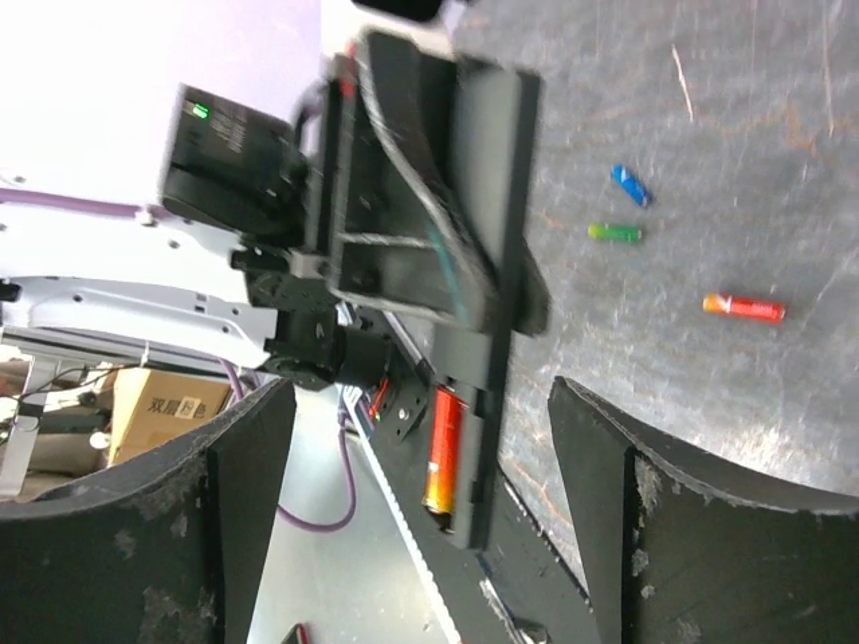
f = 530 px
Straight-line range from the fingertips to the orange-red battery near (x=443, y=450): 1.5 in.
